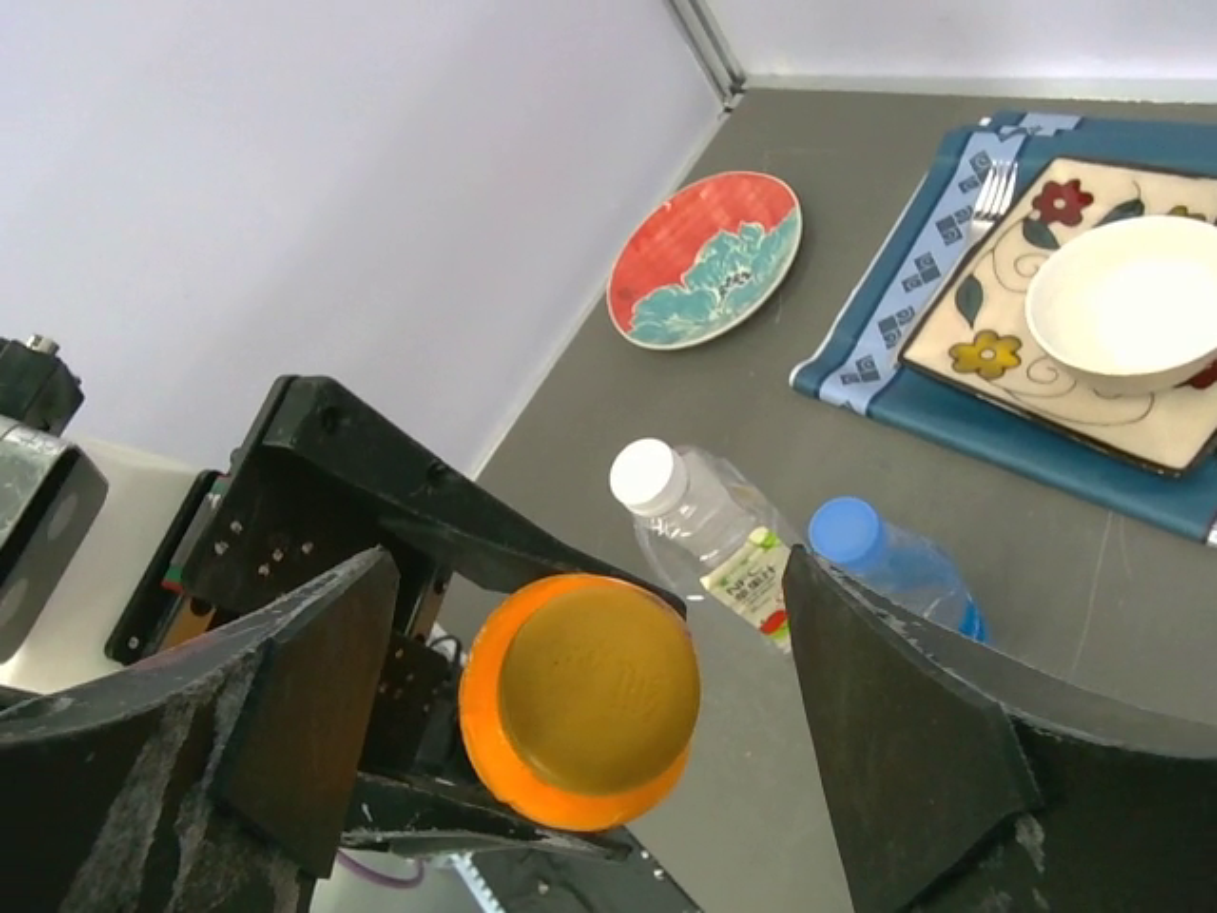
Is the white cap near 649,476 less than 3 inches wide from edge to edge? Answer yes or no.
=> Yes
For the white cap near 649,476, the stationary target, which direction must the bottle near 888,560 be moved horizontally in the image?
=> Left
